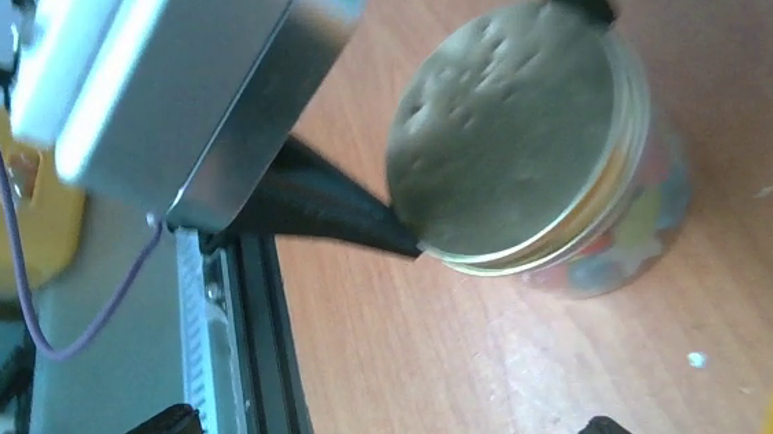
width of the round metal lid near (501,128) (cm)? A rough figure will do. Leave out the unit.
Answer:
8
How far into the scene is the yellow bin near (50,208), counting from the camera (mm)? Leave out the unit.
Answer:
624
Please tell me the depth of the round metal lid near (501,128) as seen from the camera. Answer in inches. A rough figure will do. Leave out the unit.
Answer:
6
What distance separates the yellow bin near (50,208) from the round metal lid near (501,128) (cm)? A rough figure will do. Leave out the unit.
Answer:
63
